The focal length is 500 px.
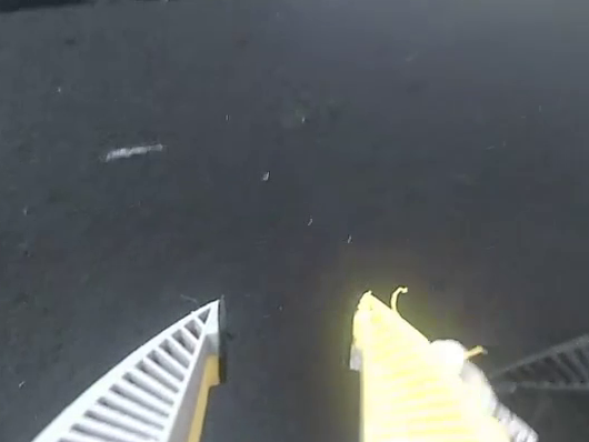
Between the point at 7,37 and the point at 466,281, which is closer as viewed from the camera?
the point at 466,281

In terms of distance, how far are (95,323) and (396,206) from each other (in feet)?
0.574

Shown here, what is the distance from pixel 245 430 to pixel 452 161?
0.693 feet

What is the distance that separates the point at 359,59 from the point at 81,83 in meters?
0.205

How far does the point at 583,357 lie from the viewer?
149 mm

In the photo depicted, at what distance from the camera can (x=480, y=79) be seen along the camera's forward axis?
389 millimetres

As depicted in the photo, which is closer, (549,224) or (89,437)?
(89,437)

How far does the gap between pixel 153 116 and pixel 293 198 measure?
0.376 ft

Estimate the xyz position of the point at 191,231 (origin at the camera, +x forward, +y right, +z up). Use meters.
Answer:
(0.271, -0.056, -0.006)

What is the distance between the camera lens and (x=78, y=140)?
1.018 ft

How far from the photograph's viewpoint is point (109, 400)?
8.6cm

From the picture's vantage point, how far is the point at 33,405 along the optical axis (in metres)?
0.203

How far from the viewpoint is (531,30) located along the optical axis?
0.444m

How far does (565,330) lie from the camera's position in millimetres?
254

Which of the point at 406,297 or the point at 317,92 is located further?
the point at 317,92

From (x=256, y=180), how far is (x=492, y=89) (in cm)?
20.1

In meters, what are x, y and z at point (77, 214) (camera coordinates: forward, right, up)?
(0.271, -0.118, 0.003)

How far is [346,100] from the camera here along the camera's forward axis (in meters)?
0.360

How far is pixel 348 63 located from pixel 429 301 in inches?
8.30

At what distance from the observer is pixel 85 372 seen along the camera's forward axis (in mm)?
214

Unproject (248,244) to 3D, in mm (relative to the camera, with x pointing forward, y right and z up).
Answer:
(269, -25, -13)

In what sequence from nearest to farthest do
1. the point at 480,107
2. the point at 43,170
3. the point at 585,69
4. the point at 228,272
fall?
the point at 228,272, the point at 43,170, the point at 480,107, the point at 585,69

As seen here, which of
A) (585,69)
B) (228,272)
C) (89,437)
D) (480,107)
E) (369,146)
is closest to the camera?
(89,437)
